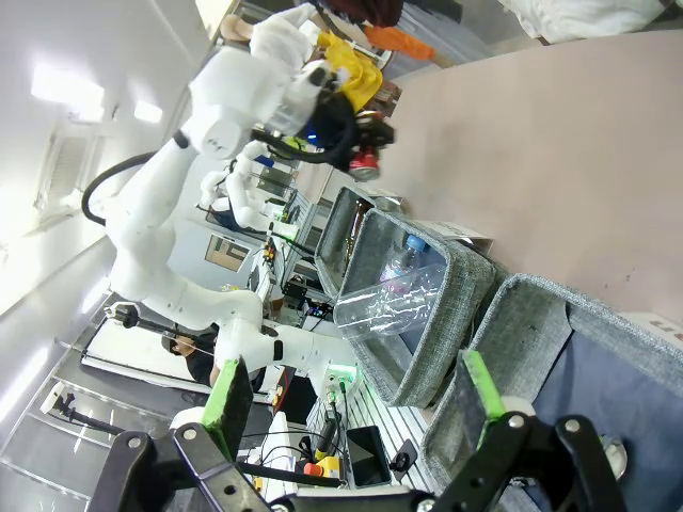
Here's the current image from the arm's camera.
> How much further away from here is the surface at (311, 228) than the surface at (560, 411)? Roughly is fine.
223 cm
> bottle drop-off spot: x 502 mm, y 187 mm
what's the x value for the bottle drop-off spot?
502 mm
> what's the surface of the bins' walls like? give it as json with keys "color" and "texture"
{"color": "grey", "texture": "woven fabric"}
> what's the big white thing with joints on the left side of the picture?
a white robot arm
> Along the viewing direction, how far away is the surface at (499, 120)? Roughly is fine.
57 cm
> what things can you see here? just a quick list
robot arms, grey fabric bins, clear plastic bottles, red can, table, gripper fingers, person in a cap
